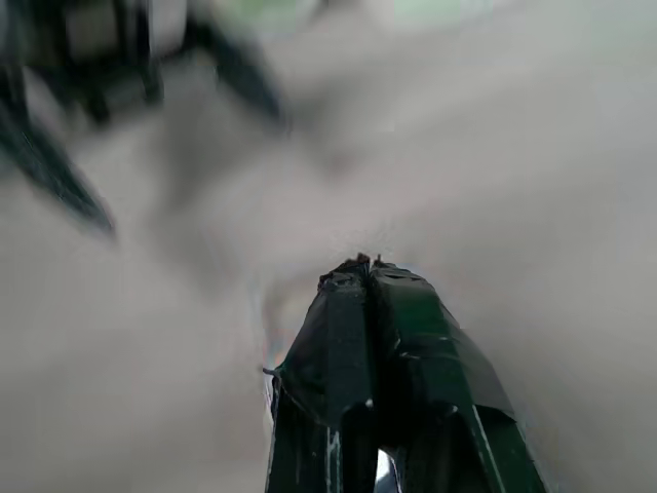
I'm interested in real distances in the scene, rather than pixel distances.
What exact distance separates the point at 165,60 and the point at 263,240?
0.289 feet

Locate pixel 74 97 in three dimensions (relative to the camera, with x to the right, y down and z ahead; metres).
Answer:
(-0.100, -0.060, 0.160)

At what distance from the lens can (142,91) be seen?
0.571 ft

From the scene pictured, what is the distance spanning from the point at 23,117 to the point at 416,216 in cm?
14.9

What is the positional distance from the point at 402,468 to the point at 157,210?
16.8 centimetres

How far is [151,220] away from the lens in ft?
0.627

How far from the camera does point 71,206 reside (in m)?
0.137

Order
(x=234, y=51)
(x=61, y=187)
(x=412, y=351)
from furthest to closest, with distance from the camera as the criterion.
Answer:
(x=234, y=51)
(x=61, y=187)
(x=412, y=351)

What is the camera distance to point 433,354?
0.060 m

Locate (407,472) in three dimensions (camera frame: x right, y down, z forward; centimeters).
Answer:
(1.3, 3.5, 6.2)

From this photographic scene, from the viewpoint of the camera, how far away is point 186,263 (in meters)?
0.176

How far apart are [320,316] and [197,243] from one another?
0.408 ft

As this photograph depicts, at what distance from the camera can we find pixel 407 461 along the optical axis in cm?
6.1

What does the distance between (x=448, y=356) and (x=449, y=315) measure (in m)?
0.012

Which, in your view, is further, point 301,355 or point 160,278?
point 160,278

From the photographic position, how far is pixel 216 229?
0.183m

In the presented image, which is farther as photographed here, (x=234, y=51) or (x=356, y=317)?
(x=234, y=51)

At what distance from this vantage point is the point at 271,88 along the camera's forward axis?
0.161 metres

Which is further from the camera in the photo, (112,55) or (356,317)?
(112,55)

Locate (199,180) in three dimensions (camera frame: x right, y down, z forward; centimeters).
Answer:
(-6.1, -3.2, 19.9)

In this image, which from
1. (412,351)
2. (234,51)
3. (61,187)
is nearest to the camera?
(412,351)

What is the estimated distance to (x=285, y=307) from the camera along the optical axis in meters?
0.154

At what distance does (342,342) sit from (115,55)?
15.9 cm
